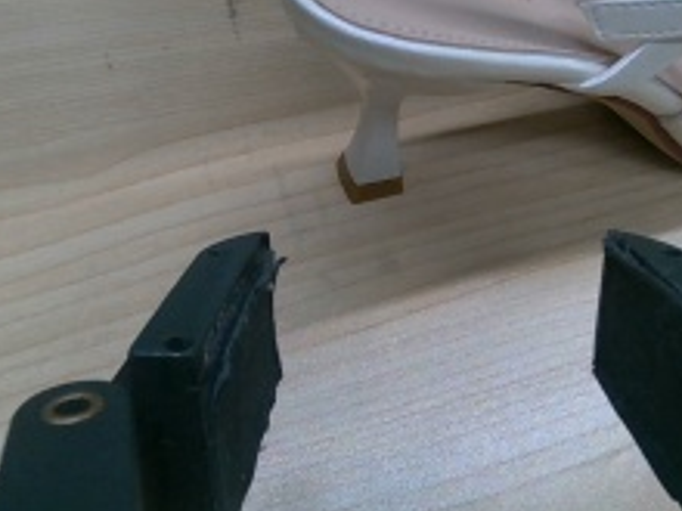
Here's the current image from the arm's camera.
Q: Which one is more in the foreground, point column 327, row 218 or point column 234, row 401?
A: point column 234, row 401
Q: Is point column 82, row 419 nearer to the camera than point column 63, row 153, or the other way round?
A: point column 82, row 419
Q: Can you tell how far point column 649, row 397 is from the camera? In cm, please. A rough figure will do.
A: 9 cm
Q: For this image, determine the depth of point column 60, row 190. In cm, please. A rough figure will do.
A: 19 cm
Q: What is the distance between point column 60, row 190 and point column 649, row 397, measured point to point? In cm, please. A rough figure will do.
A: 16 cm
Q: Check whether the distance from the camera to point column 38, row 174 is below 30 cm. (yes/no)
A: yes
